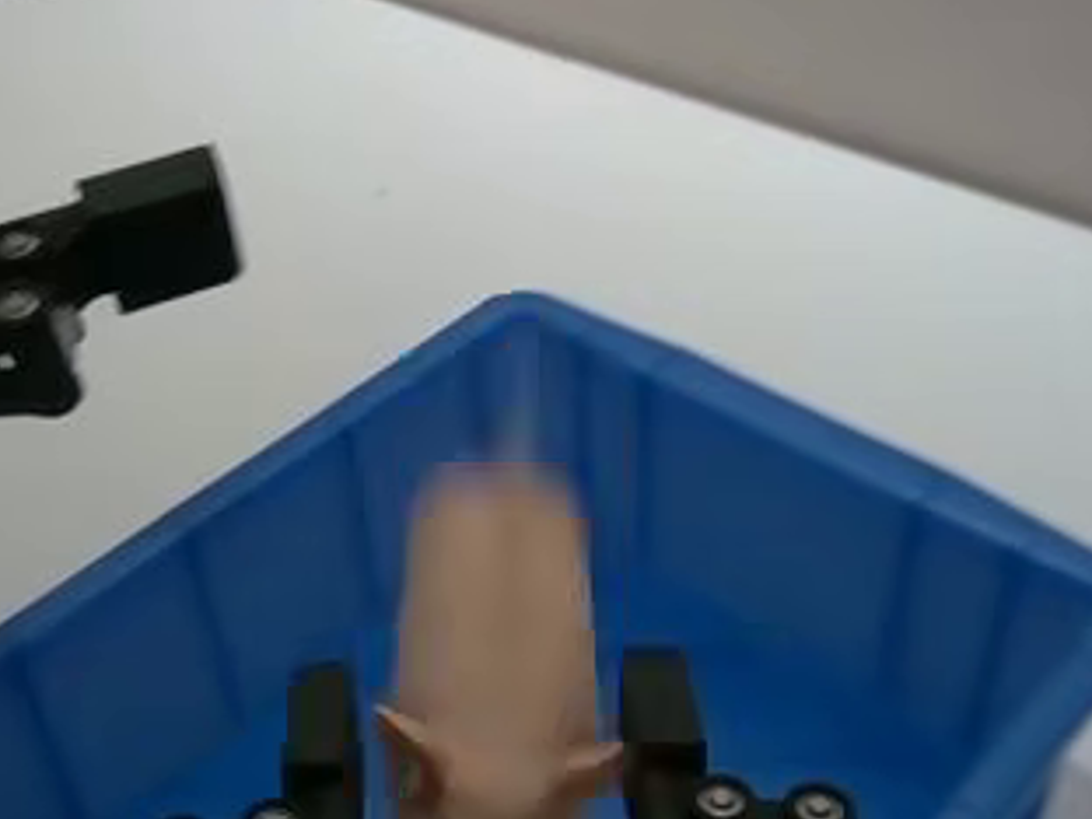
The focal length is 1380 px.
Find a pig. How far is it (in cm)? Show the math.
Location: (491, 684)
Edge pixels: (383, 731), (600, 715)
Span in pixels = √((600 − 383)² + (731 − 715)²) = 218 px
Physical span ≈ 2.6 cm
Distance from the camera = focal length × physical span / span in pixels = 1380 × 2.6 / 218 = 16.5 cm
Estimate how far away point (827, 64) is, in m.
0.55
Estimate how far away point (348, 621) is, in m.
0.36
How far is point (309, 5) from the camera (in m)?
0.70
